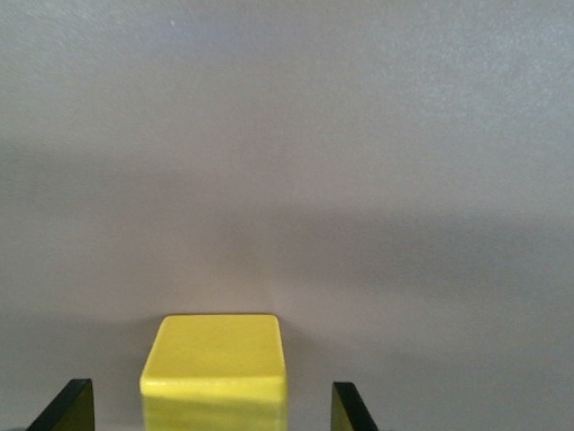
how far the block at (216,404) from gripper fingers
0.4 in
